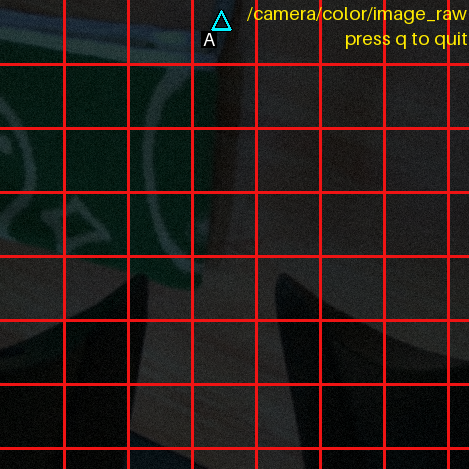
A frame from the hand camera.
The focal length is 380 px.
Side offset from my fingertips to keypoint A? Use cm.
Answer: right: 0.4
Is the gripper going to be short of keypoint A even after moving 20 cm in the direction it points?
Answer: No
